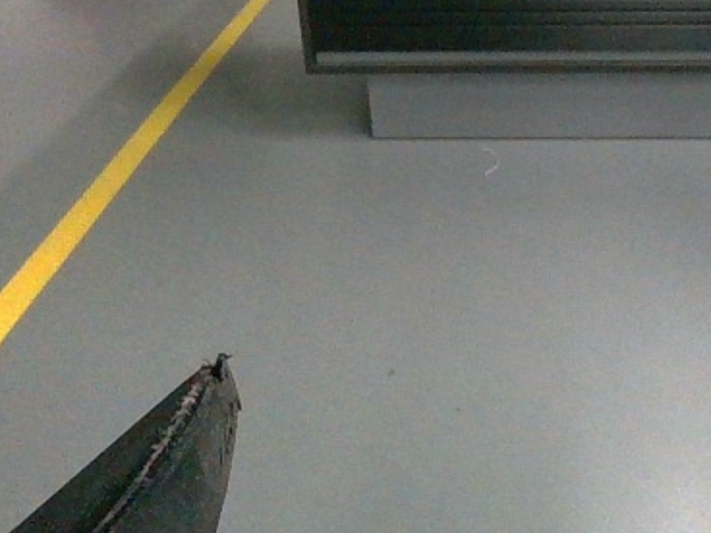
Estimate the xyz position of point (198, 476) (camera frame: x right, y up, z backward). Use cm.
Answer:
(-1.7, -2.4, -9.5)

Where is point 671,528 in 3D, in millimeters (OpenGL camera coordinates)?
(298, -249, -721)

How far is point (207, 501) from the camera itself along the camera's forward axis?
98mm

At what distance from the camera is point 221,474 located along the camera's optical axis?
10.4cm

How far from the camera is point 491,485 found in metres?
0.789

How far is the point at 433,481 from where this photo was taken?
80.4cm

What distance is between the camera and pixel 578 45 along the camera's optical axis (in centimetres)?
120.9

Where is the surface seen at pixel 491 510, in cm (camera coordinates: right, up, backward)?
(13.3, -23.7, -76.6)

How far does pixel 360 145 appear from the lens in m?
1.443

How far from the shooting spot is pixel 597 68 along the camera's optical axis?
122.7 centimetres

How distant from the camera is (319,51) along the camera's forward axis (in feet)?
4.274

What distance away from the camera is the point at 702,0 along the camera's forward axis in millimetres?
1138
